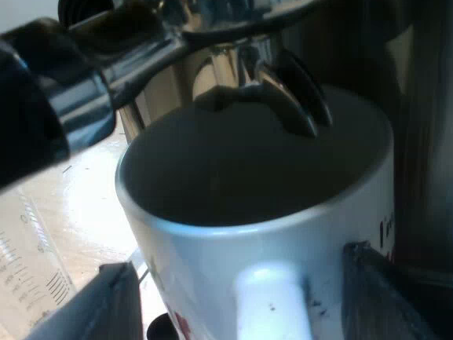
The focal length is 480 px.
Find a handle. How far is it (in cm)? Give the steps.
Position in the image: (273, 319)
Edge pixels: (238, 313), (306, 310)
Size in pixels = sqrt((306 - 238)^2 + (313 - 310)^2) = 68 px
True size: about 1.5 cm
Depth = focal length * true size / size in pixels = 480 * 1.5 / 68 = 10.6 cm
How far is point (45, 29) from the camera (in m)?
0.094
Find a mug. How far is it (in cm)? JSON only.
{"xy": [256, 275], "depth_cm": 11.5}
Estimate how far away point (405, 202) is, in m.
0.193
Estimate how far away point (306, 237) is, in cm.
11.3
